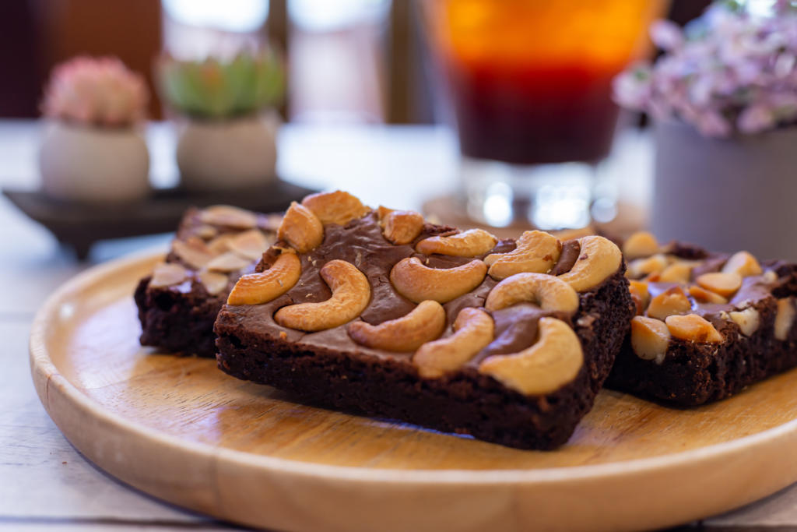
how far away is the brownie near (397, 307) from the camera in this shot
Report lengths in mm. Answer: 298 mm
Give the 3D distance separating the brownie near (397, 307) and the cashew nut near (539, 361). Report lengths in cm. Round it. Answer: 4 cm
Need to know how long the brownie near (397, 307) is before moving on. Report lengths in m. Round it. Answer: 0.09 m
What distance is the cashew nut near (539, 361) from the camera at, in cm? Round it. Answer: 27 cm
